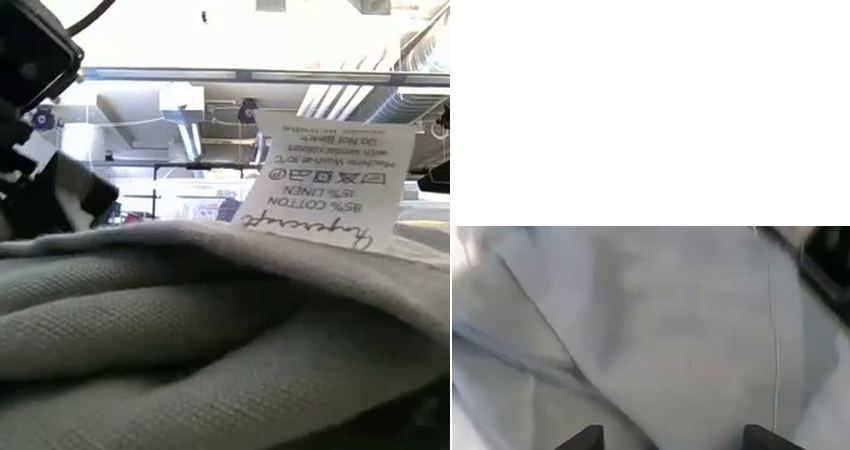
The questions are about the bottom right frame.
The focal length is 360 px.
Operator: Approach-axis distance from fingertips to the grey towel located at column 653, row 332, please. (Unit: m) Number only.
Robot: 0.052
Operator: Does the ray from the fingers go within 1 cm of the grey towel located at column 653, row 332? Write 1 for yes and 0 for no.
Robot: 0
